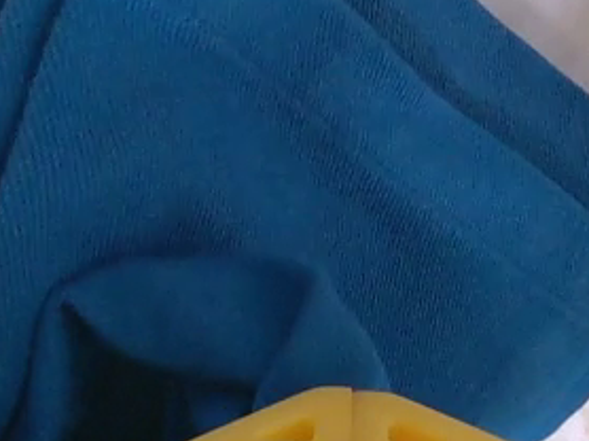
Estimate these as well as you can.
I'd like the distance from the camera to the spot at column 530, row 34. Give it in m.

~0.223 m

Less than 0.09 m from the camera: is that where the long pants seen at column 278, row 143 is? Write 1 for yes and 0 for no.

0

What is the distance between the camera and the spot at column 128, row 219? Give it in m.

~0.175 m

Give me the depth of the spot at column 293, row 126. Give it in m.

~0.193 m

Which sits further from the lens, the spot at column 287, row 198 or the spot at column 560, row 259?

The spot at column 560, row 259

I need to know: is the spot at column 90, row 24 over 0.35 m from the camera? Write 1 for yes and 0 for no.

0

How much is the distance from the long pants seen at column 278, row 143 to the spot at column 90, row 24? Give it in m.

~0.052 m

